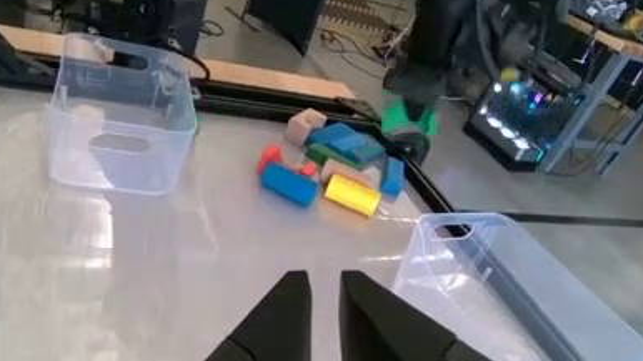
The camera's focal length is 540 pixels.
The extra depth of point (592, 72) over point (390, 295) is 3.214 metres.
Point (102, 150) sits 0.502 metres from the camera.
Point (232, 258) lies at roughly 0.508 metres from the camera.
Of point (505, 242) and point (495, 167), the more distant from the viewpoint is point (495, 167).
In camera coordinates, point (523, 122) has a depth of 3.441 metres.
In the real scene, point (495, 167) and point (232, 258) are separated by 2.917 metres, point to point.
